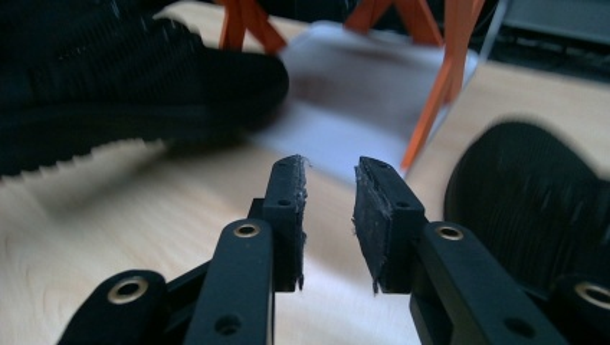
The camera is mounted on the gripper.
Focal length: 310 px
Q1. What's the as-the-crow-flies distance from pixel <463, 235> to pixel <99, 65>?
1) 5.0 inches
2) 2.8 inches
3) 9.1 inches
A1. 3

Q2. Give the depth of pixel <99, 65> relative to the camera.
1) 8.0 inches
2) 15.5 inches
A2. 1

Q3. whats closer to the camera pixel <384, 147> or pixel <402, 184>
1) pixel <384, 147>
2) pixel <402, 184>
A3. 2

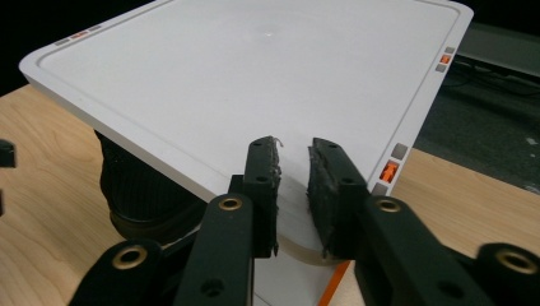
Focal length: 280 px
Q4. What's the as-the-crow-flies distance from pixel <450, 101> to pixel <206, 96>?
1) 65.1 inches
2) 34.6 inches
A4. 1

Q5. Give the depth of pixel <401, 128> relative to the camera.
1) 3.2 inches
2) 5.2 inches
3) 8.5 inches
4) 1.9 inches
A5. 2

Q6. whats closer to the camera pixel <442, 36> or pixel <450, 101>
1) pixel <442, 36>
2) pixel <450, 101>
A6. 1

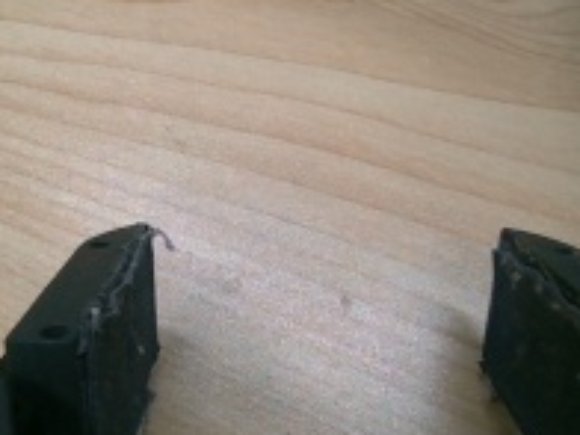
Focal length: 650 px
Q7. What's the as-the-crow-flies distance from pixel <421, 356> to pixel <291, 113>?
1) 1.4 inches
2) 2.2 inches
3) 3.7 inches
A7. 2

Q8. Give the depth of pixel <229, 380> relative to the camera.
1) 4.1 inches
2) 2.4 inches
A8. 1

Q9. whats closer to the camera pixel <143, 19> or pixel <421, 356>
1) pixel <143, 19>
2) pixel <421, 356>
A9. 2

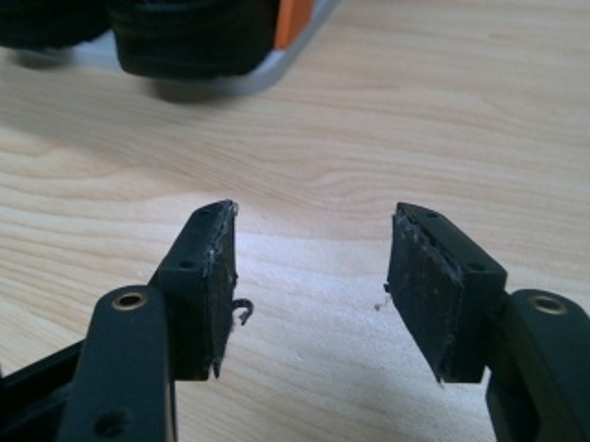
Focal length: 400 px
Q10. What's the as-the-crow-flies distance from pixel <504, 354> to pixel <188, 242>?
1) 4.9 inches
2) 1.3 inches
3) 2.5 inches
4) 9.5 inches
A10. 3

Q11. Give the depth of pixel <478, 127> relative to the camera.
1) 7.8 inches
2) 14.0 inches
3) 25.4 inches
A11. 1

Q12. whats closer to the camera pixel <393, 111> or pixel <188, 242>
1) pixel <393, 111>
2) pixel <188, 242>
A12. 2

